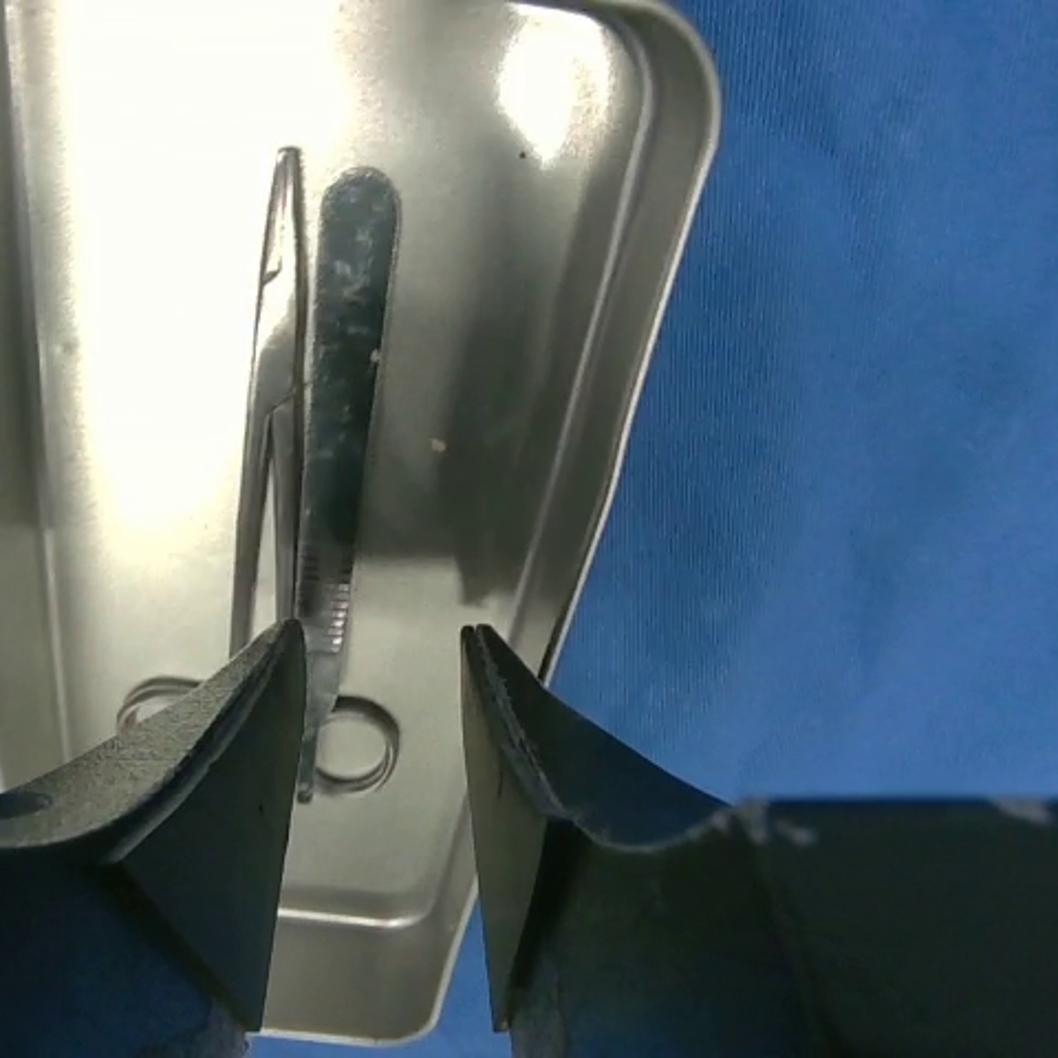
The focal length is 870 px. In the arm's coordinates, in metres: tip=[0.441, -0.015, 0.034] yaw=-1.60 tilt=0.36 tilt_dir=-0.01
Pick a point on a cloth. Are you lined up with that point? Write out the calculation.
Cloth: pixel (856, 585)
Going straight down, the gripper lands at: (388, 595)
Error right in the picture ≈ 0.087 m
Error up in the picture ≈ 0.004 m
Picture right, in the arm's axes = (cos(yaw), sin(yaw)) = (cos(-1.60), sin(-1.60)) = (-0.029, -1.000)
Picture up, in the arm's axes = (-sin(yaw), cos(yaw)) = (1.000, -0.029)
Move = error right · picture right + error up · picture up = 0.087 · (-0.029, -1.000) + 0.004 · (1.000, -0.029) = (0.001, -0.087) m
Goal = tip + move = (0.441, -0.015) + (0.001, -0.087) = (0.442, -0.102) m
Distance to move = √(0.001² + (-0.087)²) = 0.087 m
Lined up (within 0.02 m)? 0.087 ≥ 0.02, so no
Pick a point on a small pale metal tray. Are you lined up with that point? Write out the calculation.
Small pale metal tray: pixel (98, 142)
Going straight down, the gripper lands at: (388, 595)
Error right in the picture ≈ -0.039 m
Error up in the picture ≈ 0.078 m
Picture right, in the arm's axes = (cos(yaw), sin(yaw)) = (cos(-1.60), sin(-1.60)) = (-0.029, -1.000)
Picture up, in the arm's axes = (-sin(yaw), cos(yaw)) = (1.000, -0.029)
Move = error right · picture right + error up · picture up = -0.039 · (-0.029, -1.000) + 0.078 · (1.000, -0.029) = (0.079, 0.037) m
Goal = tip + move = (0.441, -0.015) + (0.079, 0.037) = (0.520, 0.022) m
Distance to move = √(0.079² + 0.037²) = 0.087 m
Lined up (within 0.02 m)? 0.087 ≥ 0.02, so no
